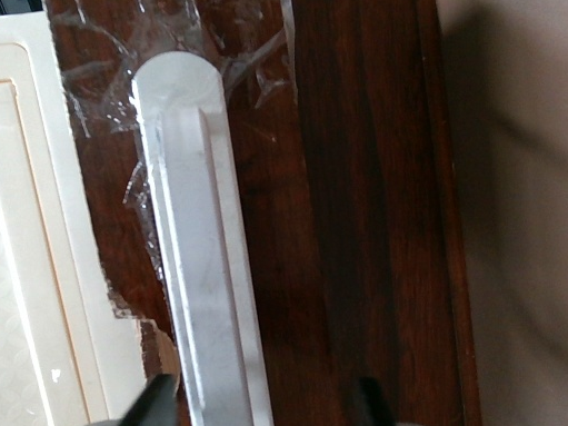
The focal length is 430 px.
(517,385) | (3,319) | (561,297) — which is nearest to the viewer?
(561,297)

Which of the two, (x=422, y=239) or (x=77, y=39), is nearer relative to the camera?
(x=77, y=39)

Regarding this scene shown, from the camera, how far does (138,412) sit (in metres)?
0.122

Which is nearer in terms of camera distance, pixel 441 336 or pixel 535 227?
pixel 535 227

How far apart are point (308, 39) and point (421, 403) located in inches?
9.59

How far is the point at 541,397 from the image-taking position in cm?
21.5

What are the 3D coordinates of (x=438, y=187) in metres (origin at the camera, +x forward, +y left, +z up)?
(0.270, -0.097, 0.016)

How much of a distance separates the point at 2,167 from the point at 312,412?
0.220 m

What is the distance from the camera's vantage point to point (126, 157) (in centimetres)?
16.0

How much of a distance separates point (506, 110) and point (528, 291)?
0.299ft

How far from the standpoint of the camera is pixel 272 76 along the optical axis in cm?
16.1

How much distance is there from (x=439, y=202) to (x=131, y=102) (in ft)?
0.636

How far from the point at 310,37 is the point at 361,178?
0.088 m

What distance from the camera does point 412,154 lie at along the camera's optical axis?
0.267m

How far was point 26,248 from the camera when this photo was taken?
10.15 inches

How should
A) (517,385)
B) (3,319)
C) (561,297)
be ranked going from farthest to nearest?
(3,319), (517,385), (561,297)

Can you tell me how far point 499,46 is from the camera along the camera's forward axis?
205mm

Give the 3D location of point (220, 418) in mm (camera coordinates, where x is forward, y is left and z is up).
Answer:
(135, 20, -66)

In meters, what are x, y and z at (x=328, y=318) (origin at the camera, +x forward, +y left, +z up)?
(0.271, -0.028, -0.067)

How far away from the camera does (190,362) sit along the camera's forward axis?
0.137m

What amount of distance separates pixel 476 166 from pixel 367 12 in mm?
110

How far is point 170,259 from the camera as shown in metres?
0.133
